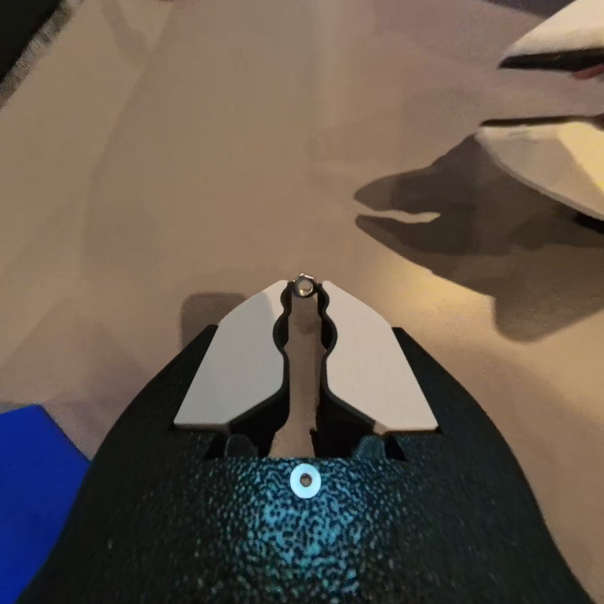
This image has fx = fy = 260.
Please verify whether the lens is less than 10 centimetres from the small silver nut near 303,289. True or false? False
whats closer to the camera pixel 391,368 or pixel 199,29 That would be pixel 391,368.
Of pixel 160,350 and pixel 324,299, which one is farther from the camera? pixel 160,350
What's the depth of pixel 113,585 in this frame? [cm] Pixel 113,585 sits about 3.8 centimetres away.
